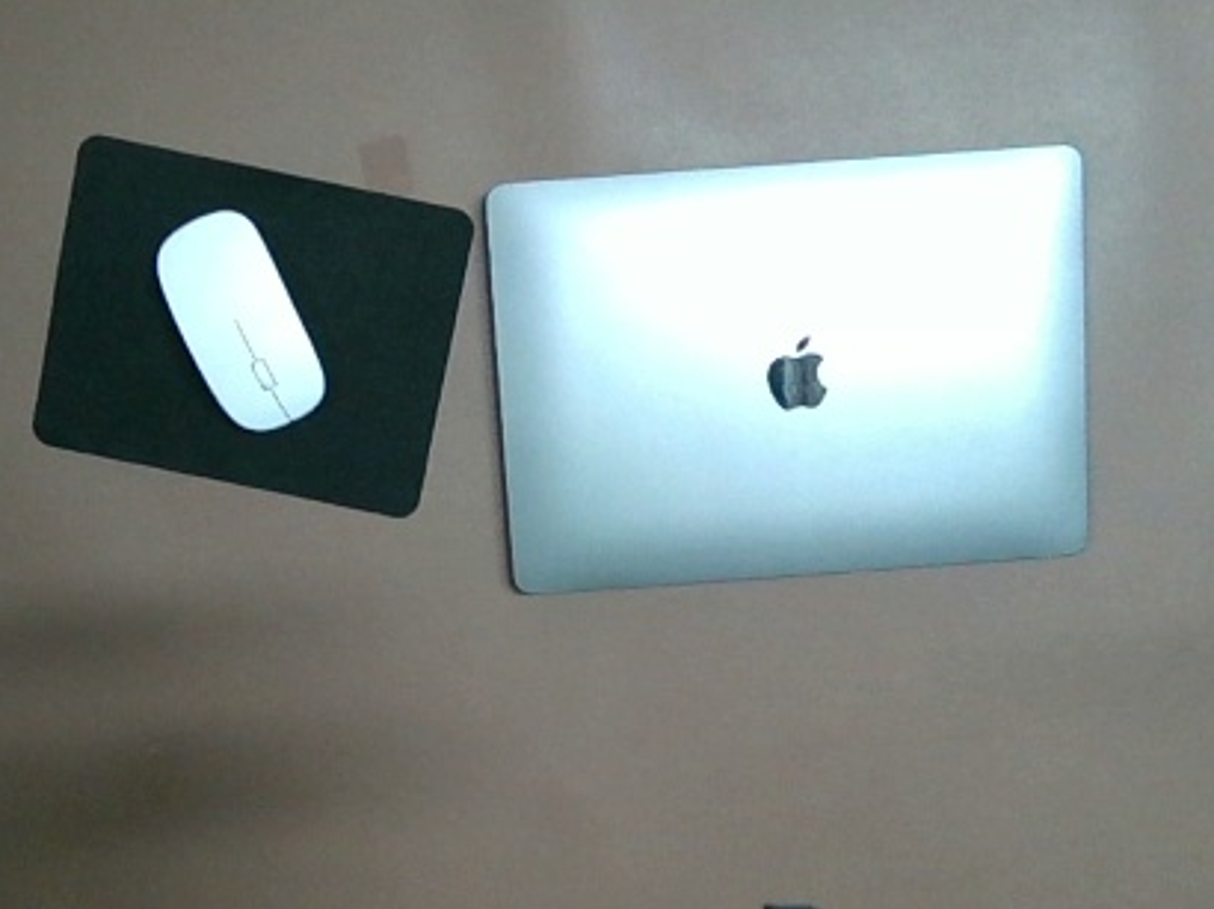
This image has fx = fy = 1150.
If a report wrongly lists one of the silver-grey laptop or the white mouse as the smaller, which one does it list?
The silver-grey laptop.

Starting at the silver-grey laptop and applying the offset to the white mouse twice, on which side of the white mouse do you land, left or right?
Left.

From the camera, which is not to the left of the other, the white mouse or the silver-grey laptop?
The silver-grey laptop.

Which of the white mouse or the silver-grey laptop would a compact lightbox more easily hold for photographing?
The white mouse.

